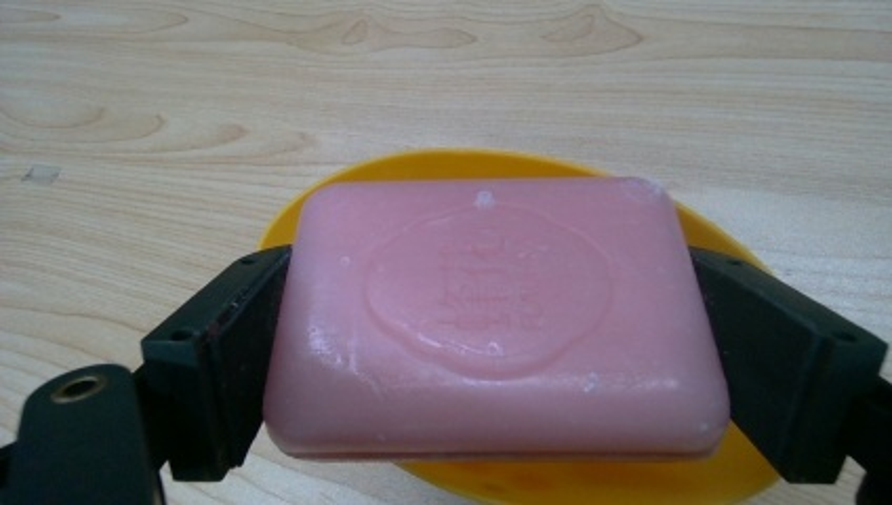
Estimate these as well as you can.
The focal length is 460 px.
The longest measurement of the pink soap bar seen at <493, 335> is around 73 mm.
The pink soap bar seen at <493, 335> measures 47 mm across.
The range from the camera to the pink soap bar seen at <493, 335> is 73 mm.
